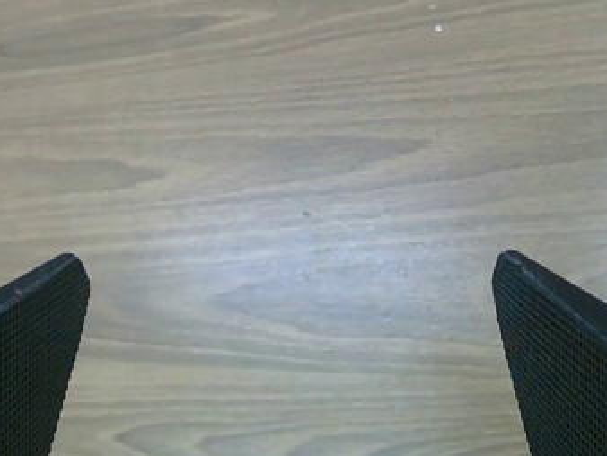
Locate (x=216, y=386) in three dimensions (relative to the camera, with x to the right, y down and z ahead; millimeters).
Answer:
(-40, 73, 332)

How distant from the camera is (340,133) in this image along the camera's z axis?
0.325 m

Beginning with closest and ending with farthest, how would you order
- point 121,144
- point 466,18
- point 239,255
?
point 466,18, point 239,255, point 121,144

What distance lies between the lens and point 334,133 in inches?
12.82

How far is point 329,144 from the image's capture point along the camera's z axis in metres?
0.326

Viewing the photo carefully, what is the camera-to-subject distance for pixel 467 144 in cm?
30.1

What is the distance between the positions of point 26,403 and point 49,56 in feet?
1.058

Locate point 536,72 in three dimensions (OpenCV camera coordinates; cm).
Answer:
(9.9, -6.6, 29.3)

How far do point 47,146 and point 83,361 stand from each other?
4.74 inches

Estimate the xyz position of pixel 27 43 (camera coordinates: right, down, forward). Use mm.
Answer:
(-162, -108, 408)

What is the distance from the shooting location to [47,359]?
0.131 metres

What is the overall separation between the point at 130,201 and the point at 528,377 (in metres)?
0.273

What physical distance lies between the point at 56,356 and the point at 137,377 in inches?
8.74

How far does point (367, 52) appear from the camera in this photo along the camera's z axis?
1.065 feet

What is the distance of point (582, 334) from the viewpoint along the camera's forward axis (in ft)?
0.334

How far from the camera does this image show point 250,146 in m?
0.342

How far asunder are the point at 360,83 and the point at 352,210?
60mm

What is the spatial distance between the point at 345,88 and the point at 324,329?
111mm

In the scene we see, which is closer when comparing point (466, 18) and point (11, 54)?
point (466, 18)

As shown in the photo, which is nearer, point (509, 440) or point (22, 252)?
point (509, 440)

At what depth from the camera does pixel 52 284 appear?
133mm

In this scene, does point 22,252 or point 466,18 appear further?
point 22,252

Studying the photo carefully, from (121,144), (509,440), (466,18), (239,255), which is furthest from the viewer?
(121,144)
